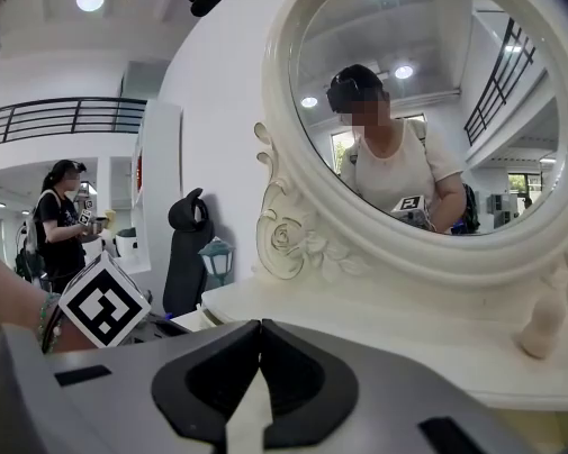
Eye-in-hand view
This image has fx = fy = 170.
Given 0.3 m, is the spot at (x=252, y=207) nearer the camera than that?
Nope
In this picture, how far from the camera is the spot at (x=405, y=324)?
Roughly 0.180 m.
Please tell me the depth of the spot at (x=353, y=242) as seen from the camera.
0.222 m, roughly.
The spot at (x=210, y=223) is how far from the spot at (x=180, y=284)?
Roughly 0.335 m.
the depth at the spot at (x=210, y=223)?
Maybe 0.551 m.
